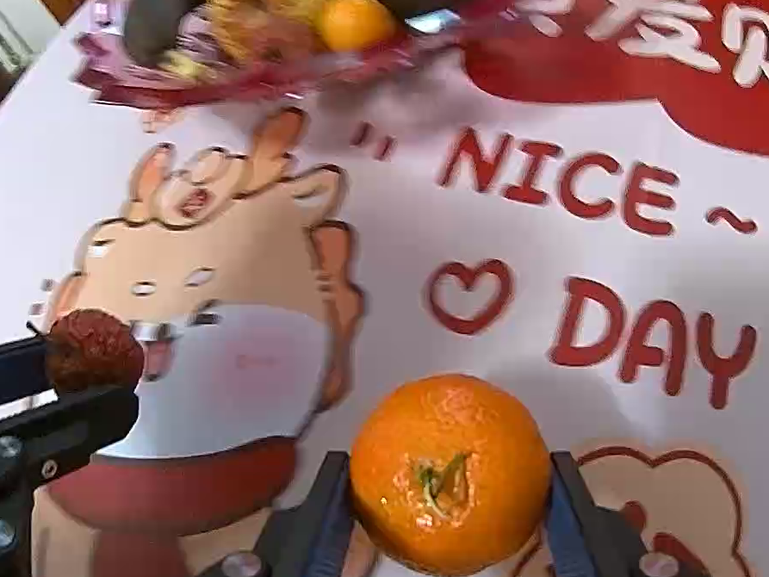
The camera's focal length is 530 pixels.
- gripper opening for the tangerine at 448,459 (cm): 4.2
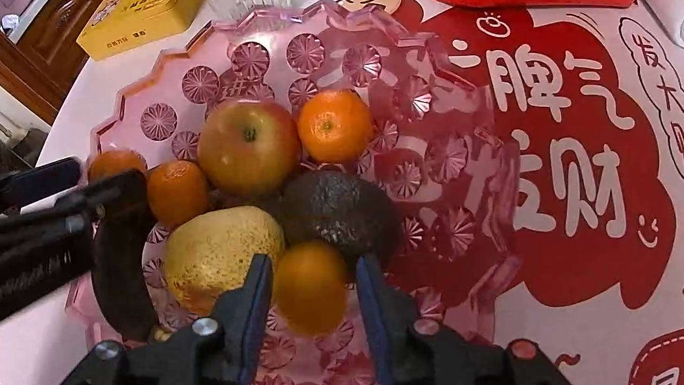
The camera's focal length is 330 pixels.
- gripper opening for the apple (cm): 6.2
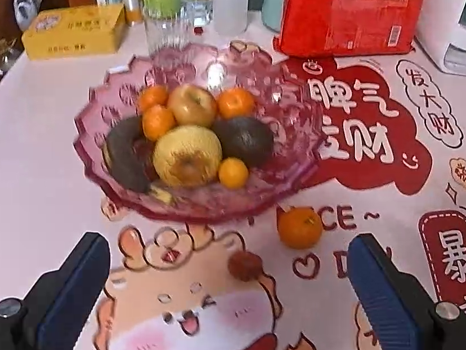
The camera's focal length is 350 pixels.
- gripper opening for the small orange at 299,227 (cm): 4.5
